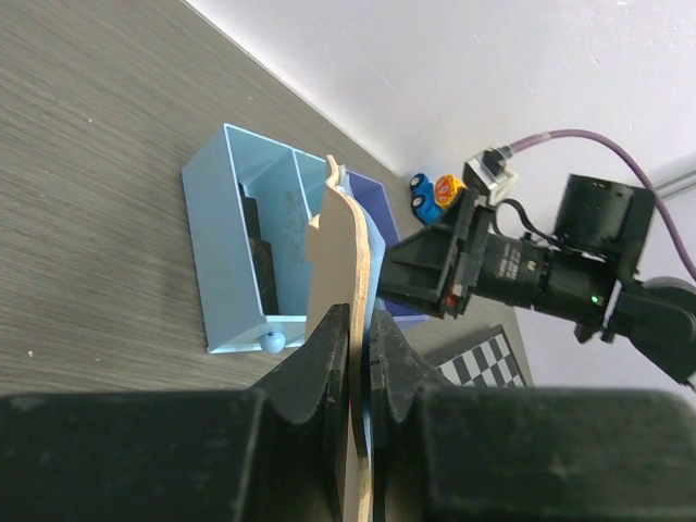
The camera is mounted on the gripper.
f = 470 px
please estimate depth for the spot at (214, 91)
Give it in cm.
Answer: 49.9
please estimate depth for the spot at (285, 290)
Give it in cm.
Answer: 41.0
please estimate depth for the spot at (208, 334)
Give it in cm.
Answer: 36.3
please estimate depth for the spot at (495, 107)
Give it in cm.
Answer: 70.1
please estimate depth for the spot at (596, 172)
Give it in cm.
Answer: 83.5
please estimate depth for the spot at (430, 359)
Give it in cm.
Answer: 57.2
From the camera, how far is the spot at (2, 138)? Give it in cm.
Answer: 31.1
